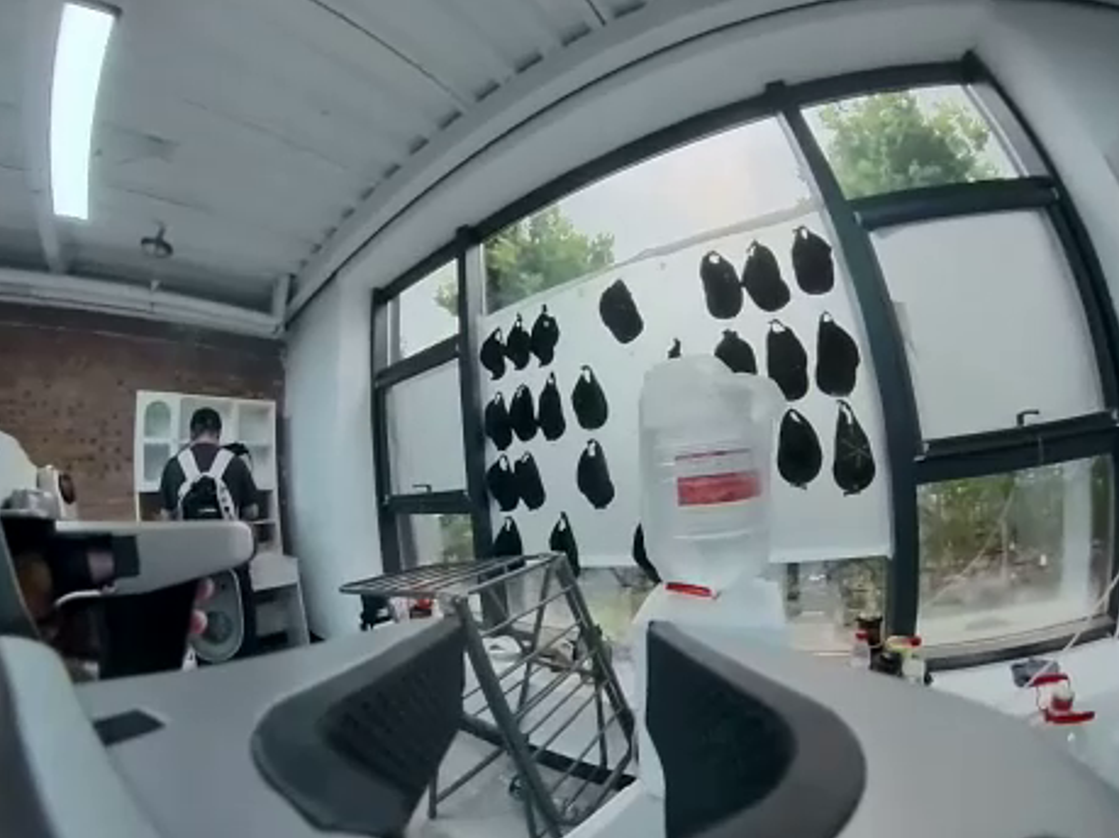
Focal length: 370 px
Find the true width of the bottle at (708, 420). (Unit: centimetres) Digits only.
25.7

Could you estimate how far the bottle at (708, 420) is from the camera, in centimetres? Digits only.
66.5

